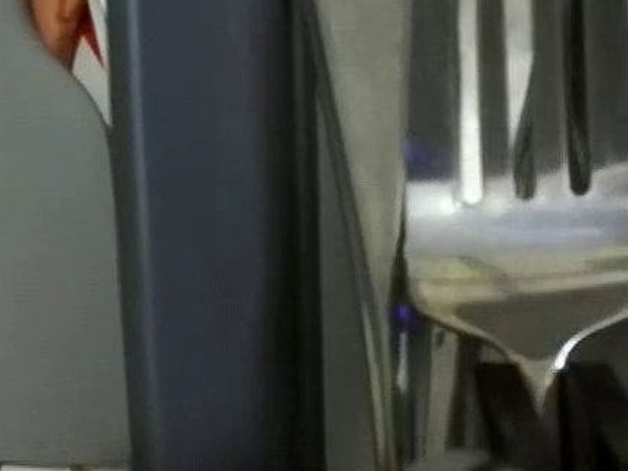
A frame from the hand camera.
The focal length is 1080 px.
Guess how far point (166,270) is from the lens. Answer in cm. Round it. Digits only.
18

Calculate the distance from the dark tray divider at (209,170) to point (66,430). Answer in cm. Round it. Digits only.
7

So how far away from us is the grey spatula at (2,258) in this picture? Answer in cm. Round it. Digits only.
22

